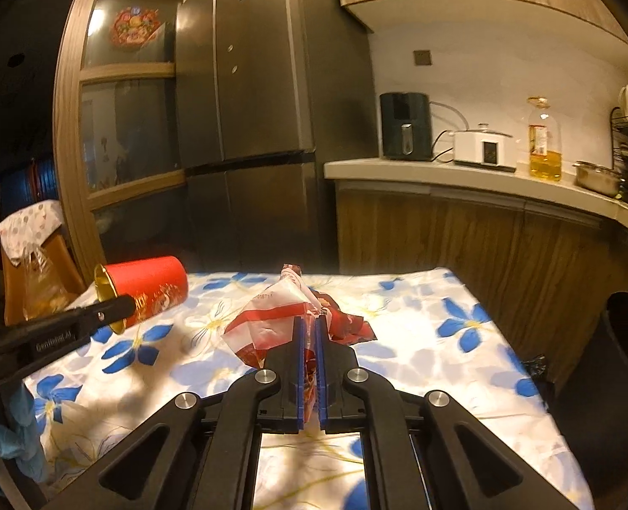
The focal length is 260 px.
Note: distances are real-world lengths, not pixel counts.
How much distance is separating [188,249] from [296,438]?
4.303 feet

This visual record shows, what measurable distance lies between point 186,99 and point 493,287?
1413 mm

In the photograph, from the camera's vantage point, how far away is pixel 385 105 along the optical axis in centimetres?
93.7

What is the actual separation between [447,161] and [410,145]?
0.22m

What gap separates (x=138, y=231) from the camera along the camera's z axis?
3.351 ft

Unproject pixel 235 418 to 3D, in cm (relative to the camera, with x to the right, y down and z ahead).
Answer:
(-2.1, 4.5, 5.9)

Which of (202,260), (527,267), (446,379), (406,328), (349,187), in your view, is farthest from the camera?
(202,260)

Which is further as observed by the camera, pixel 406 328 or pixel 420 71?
pixel 420 71

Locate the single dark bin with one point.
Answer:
(622, 366)

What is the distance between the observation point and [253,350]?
0.444 ft

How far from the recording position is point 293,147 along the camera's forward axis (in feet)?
2.43

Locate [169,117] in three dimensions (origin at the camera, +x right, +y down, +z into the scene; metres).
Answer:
(-0.738, -0.713, 1.053)

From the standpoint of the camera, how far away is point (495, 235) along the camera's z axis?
2.041 ft

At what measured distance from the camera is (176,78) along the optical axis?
3.007ft

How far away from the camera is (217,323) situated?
30.3cm

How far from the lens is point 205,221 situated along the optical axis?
44.58 inches

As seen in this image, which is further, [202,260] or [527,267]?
[202,260]

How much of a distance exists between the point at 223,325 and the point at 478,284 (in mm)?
743
